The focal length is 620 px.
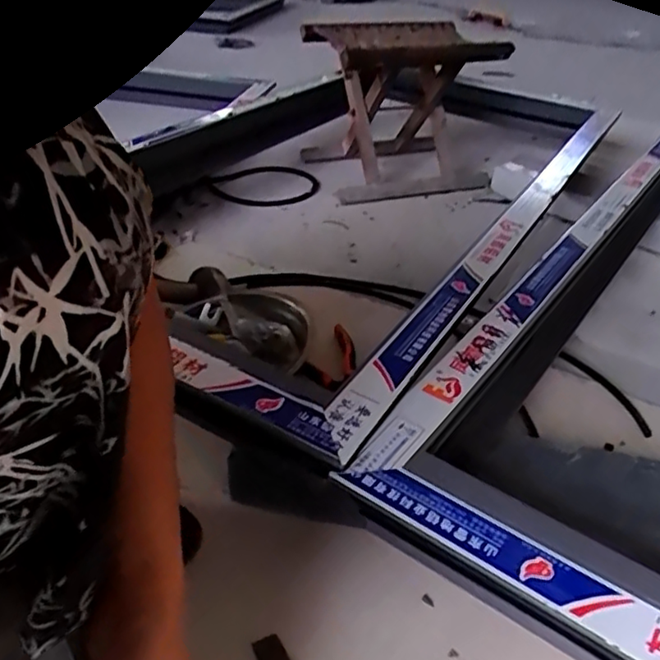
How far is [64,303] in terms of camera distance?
0.192 metres

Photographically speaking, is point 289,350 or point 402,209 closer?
point 289,350

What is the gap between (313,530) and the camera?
57.1 centimetres

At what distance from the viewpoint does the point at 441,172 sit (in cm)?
122.8

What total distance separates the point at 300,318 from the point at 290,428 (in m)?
0.275

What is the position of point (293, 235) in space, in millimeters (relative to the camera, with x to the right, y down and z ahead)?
(-64, -167, 1093)

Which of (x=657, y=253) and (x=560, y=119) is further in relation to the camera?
(x=560, y=119)

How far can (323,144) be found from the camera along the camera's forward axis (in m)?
1.317

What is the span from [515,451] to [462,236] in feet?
1.925

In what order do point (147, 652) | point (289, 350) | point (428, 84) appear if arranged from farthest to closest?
point (428, 84)
point (289, 350)
point (147, 652)

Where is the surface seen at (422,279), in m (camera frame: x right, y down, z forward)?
(0.137, -0.075, 0.923)

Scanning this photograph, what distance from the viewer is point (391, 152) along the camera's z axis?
1.326 metres

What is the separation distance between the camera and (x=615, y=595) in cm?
37.5

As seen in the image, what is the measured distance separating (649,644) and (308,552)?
11.37 inches

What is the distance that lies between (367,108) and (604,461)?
808 mm

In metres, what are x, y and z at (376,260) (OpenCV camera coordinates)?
(0.075, -0.113, 1.008)

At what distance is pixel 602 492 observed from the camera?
528 millimetres

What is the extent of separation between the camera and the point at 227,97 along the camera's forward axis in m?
1.488

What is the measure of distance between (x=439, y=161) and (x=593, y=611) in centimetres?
100.9

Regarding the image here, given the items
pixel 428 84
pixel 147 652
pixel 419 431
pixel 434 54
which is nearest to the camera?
pixel 147 652

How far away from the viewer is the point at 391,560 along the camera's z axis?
1.760 feet

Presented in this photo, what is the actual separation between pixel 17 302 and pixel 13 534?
6.43 inches

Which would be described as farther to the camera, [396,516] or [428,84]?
[428,84]
